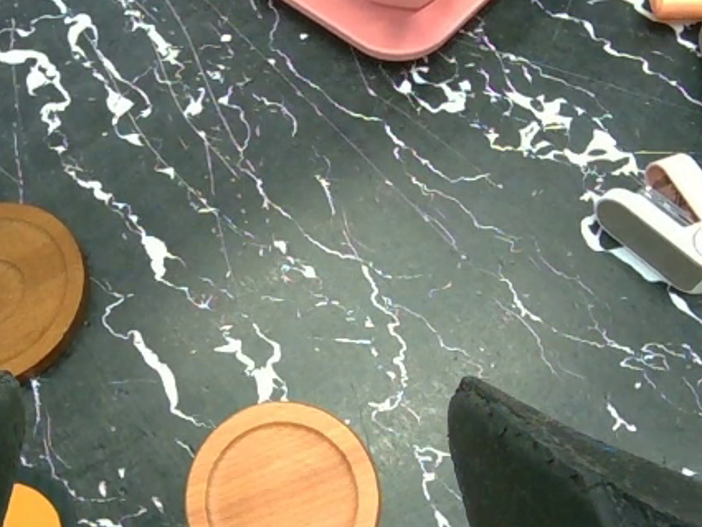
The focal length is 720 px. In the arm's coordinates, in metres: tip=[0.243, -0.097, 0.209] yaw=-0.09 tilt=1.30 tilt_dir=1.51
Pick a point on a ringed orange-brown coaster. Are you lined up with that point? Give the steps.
Ringed orange-brown coaster: at (284, 484)
Spot straight below the gripper: (285, 514)
Offset right in the picture ≈ 0.000 m
Offset up in the picture ≈ 0.013 m
Picture right, in the arm's axes = (cos(yaw), sin(yaw)) = (cos(-0.09), sin(-0.09)) = (0.996, -0.090)
Picture up, in the arm's axes = (-sin(yaw), cos(yaw)) = (0.090, 0.996)
Move = offset right × picture right + offset up × picture up = 0.000 × (0.996, -0.090) + 0.013 × (0.090, 0.996) = (0.001, 0.013) m
New position = tip + move = (0.243, -0.097) + (0.001, 0.013) = (0.244, -0.084) m
Distance to move = √(0.001² + 0.013²) = 0.013 m
Lined up (within 0.02 m)? 0.013 < 0.02, so yes
